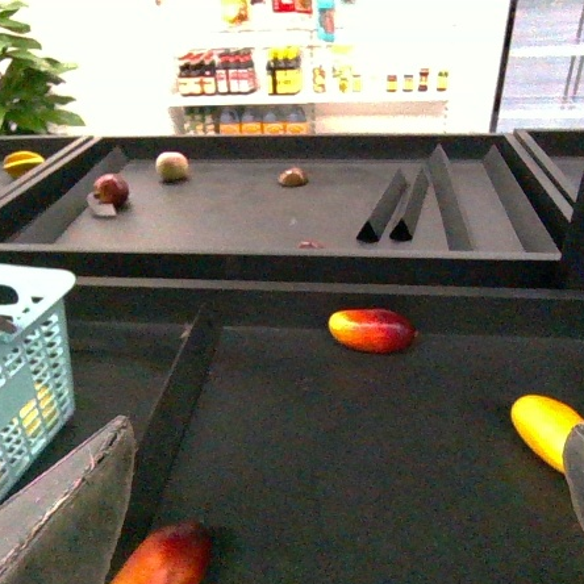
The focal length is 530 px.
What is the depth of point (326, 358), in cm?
77.0
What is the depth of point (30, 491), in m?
0.07
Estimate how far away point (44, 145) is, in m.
1.64
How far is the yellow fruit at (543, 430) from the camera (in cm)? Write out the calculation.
Actual size ≈ 6.6 cm
Opposite edges: (531, 449), (562, 403)
Size in pixels = √((562 - 531)² + (449 - 403)²) = 55 px
Distance = focal length × actual size / size in pixels = 530 × 6.6 / 55 = 63.6 cm
